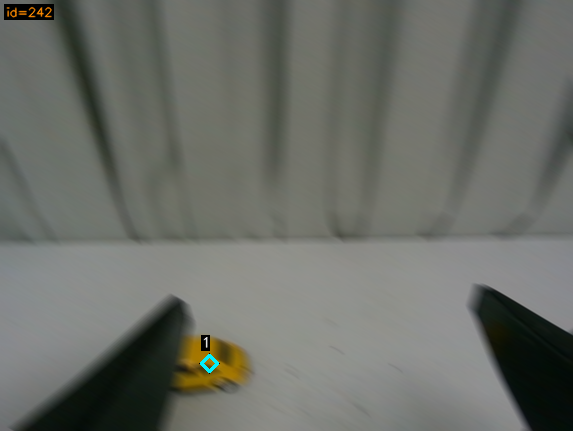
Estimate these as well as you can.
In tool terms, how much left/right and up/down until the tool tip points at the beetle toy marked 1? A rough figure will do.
left by 8 cm; down by 22 cm

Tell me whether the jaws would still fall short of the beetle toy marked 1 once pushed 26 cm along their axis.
no

